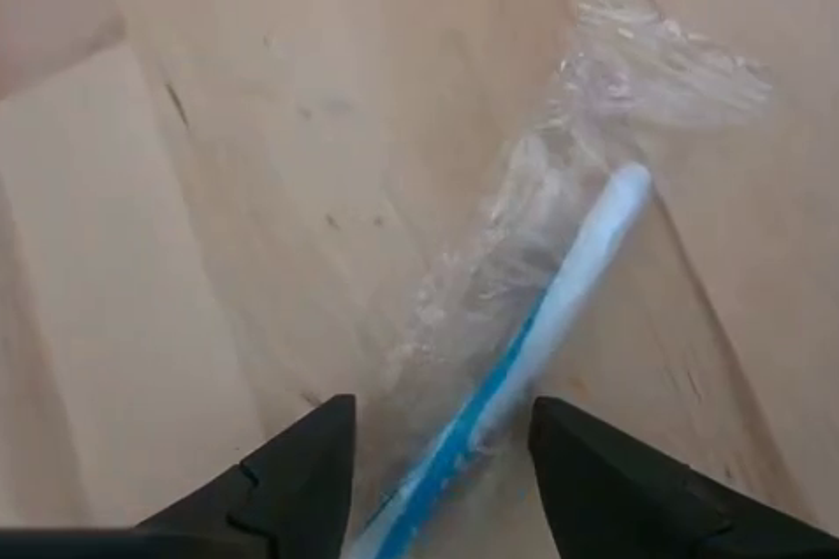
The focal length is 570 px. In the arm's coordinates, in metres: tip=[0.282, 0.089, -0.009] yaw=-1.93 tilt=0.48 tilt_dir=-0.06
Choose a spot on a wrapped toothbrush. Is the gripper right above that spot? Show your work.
Wrapped toothbrush: at (523, 361)
Going straight down, the gripper lands at: (459, 416)
Offset right in the image ≈ 0.012 m
Offset up in the image ≈ 0.011 m
Image right, in the arm's axes = (cos(yaw), sin(yaw)) = (cos(-1.93), sin(-1.93)) = (-0.352, -0.936)
Image up, in the arm's axes = (-sin(yaw), cos(yaw)) = (0.936, -0.352)
Move = offset right × image right + offset up × image up = 0.012 × (-0.352, -0.936) + 0.011 × (0.936, -0.352) = (0.006, -0.015) m
Goal = tip + move = (0.282, 0.089) + (0.006, -0.015) = (0.288, 0.074) m
Length of the move = √(0.006² + (-0.015)²) = 0.016 m
Lined up (within 0.02 m)? 0.016 < 0.02, so yes
